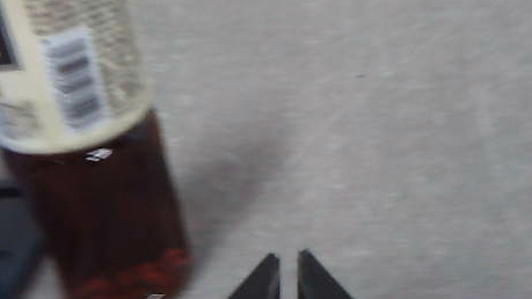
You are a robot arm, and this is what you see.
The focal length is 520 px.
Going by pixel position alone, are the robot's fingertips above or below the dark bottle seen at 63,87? below
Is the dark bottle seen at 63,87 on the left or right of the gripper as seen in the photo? left
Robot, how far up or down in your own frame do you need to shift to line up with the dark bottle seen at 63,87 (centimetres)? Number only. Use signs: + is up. 2.3
